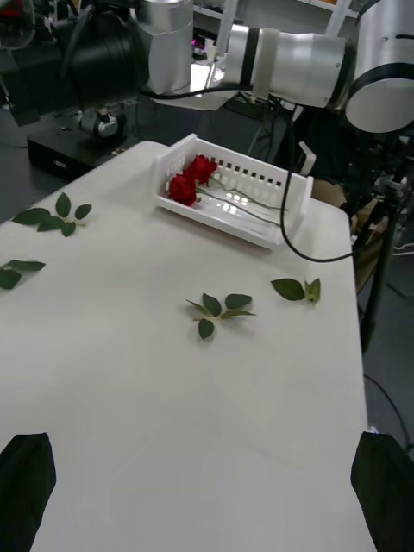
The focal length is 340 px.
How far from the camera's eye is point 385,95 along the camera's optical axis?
35.3 centimetres

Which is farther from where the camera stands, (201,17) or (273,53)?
(201,17)

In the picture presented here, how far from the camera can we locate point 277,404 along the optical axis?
0.493 meters

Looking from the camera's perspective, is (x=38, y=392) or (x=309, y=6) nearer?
(x=38, y=392)

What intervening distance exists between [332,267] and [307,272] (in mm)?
83

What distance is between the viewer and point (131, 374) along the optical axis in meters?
0.476

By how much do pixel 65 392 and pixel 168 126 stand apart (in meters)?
3.510

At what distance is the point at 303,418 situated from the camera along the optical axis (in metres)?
0.485

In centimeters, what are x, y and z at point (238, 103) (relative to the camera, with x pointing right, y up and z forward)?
(46.1, 239.9, 467.6)

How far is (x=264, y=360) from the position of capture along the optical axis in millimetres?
549

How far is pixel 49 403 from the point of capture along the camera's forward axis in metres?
0.420

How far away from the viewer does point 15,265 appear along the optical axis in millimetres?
568

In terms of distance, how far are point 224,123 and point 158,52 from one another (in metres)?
4.009

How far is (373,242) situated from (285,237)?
2.247 ft

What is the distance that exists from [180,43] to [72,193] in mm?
510

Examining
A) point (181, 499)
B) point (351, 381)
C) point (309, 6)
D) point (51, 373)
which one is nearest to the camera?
point (181, 499)

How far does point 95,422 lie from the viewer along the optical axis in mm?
416

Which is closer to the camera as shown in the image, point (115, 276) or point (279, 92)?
point (279, 92)

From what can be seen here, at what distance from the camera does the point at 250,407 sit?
479 millimetres

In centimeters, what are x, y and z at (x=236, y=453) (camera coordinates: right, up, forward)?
(4.0, -22.5, 42.6)

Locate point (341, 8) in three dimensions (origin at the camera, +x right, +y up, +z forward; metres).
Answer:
(1.765, 3.468, 4.320)

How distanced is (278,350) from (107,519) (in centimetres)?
34.4

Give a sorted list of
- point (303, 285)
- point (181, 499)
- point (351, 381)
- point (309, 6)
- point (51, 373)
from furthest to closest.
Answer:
point (309, 6) → point (303, 285) → point (351, 381) → point (51, 373) → point (181, 499)
